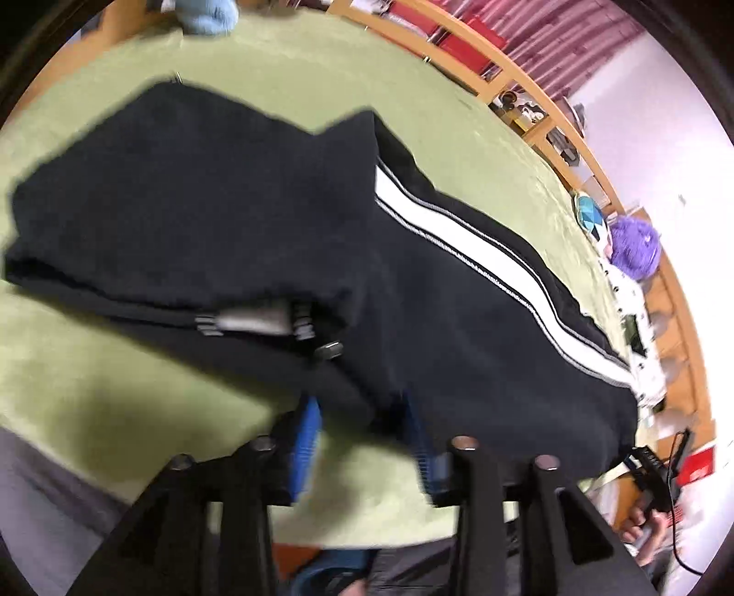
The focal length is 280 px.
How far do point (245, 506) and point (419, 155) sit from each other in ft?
1.225

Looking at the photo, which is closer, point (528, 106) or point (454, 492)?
point (454, 492)

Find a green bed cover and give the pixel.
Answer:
(285, 77)

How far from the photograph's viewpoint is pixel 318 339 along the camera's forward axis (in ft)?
0.409

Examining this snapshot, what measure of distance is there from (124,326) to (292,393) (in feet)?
0.291

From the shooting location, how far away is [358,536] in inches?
4.68

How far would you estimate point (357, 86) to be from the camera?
33.0cm

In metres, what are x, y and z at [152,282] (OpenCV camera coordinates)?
(-0.097, -0.016, 0.104)

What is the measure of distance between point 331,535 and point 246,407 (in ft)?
0.260

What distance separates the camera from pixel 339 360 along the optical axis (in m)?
0.130

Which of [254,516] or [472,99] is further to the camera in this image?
[472,99]

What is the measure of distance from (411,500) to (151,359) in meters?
0.158

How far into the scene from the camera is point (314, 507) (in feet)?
0.374

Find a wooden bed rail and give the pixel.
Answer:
(513, 74)

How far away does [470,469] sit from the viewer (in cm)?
6.6

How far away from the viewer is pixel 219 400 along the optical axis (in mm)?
111

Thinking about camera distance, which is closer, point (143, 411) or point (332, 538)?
point (143, 411)

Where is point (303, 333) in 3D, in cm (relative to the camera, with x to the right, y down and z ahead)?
(-2.6, 0.7, 12.3)

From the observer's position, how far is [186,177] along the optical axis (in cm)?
12.3
